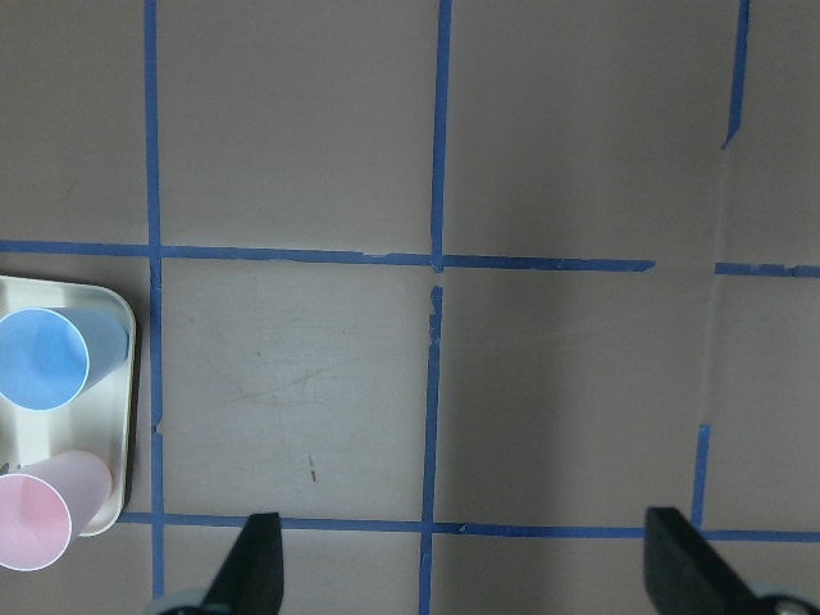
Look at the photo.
Could you work out how far sideways the hand must move to line up with the blue cup at [45, 360]?
=> Left: 31.3 cm.
If the gripper moves 13 cm in the direction it points, is it still short of the blue cup at [45, 360], or not?
=> Yes.
